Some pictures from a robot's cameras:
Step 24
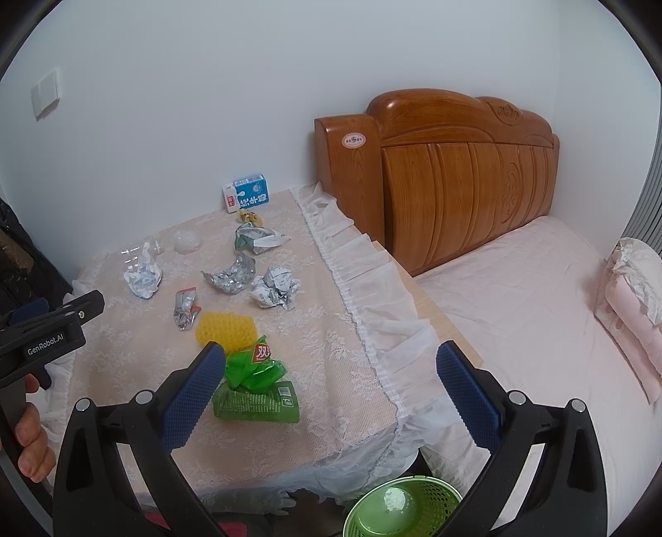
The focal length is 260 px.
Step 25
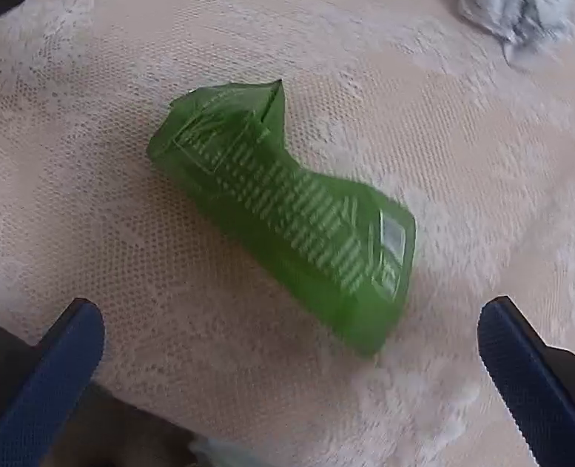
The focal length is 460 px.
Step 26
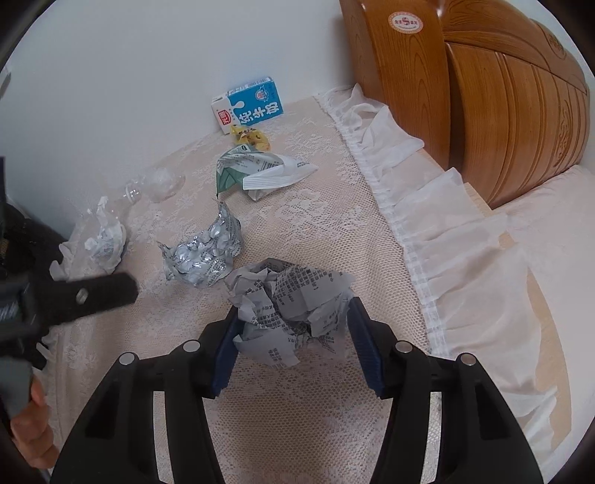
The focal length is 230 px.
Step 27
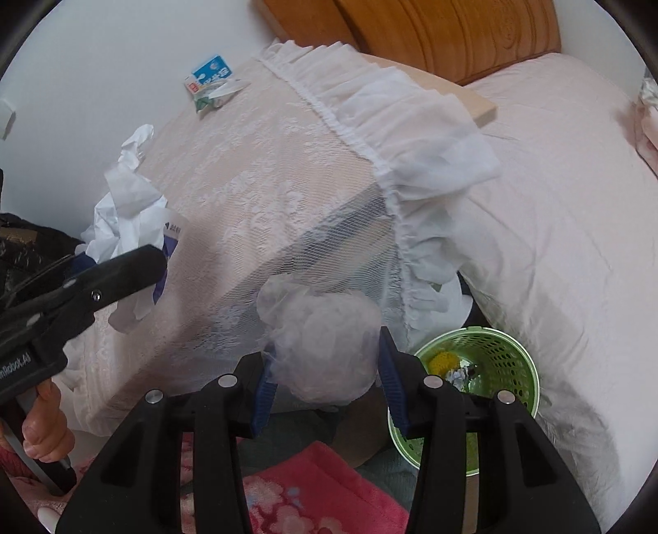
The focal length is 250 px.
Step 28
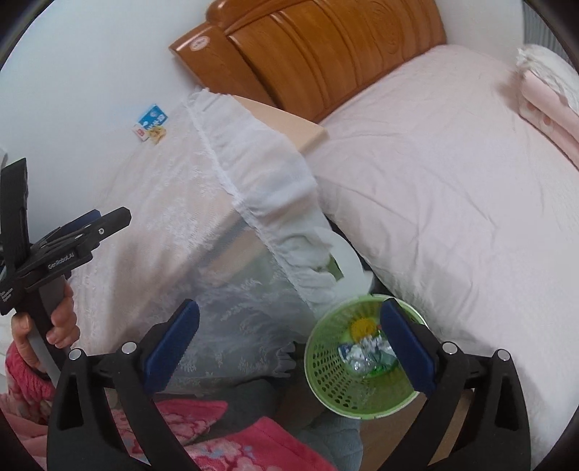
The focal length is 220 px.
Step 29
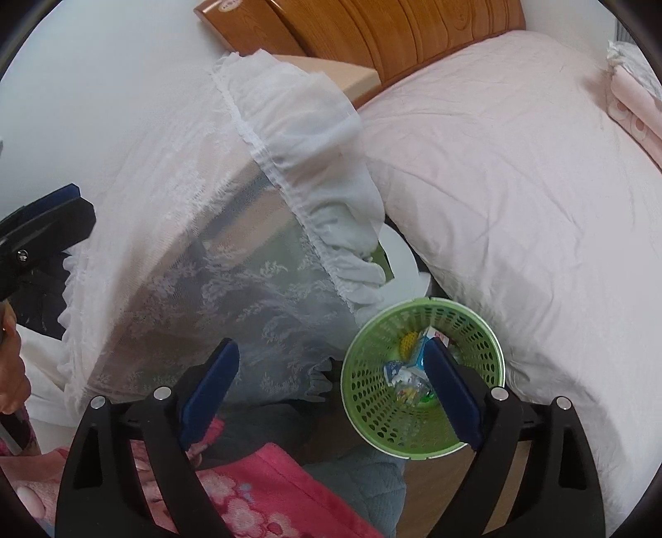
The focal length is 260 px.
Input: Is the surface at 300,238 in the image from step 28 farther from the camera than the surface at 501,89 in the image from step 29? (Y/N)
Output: N
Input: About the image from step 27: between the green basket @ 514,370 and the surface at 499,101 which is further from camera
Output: the surface at 499,101
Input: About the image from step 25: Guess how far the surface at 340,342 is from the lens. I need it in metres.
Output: 0.158 m
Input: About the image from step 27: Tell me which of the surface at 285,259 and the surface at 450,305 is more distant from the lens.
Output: the surface at 450,305
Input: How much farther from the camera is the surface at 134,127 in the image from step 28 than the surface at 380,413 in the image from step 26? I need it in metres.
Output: 0.412 m
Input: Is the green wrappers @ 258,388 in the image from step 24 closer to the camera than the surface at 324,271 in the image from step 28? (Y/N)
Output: Y
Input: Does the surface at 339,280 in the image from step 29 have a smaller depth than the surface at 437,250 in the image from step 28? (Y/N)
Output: Y
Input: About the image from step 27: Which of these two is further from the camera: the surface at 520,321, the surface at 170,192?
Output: the surface at 520,321
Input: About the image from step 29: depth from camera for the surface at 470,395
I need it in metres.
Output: 0.070 m
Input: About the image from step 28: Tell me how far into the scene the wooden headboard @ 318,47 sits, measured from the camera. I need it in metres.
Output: 0.500 m
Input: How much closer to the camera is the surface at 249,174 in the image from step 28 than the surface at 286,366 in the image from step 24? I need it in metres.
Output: 0.046 m
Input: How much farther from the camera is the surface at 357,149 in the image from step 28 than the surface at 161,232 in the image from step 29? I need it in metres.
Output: 0.372 m
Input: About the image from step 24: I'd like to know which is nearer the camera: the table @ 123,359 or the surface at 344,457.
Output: the surface at 344,457
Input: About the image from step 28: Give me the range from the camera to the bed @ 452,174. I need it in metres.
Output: 0.448 m
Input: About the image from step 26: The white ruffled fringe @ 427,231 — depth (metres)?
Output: 0.156 m
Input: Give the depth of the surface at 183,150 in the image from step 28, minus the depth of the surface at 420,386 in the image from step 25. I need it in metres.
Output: 0.235 m
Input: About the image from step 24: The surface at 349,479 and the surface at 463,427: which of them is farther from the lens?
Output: the surface at 463,427
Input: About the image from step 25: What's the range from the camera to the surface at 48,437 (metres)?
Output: 0.079 m
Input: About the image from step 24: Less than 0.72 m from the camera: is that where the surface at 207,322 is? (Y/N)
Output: Y
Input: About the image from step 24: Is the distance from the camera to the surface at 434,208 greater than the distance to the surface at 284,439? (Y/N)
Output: Y
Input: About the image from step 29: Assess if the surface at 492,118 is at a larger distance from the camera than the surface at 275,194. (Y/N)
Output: Y
